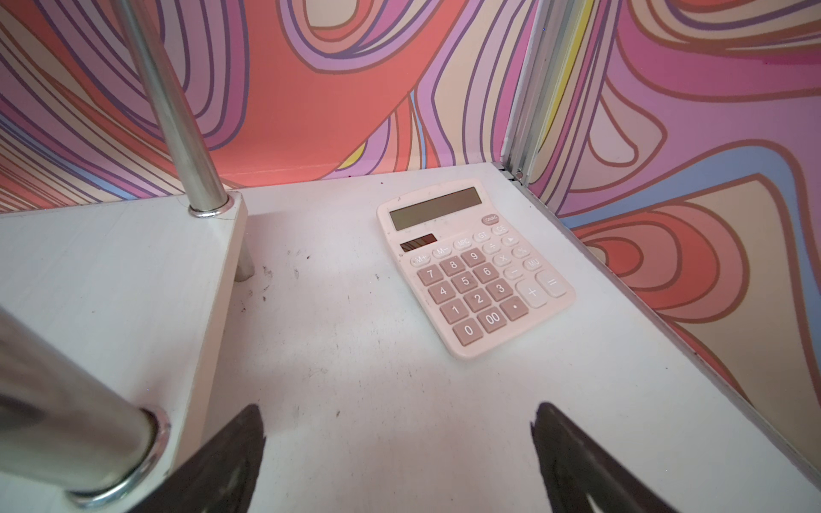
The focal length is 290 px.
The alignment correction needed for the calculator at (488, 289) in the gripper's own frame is 0.074 m to the right and 0.040 m down.
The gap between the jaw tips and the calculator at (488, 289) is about 0.160 m.
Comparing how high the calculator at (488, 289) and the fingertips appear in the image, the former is higher.
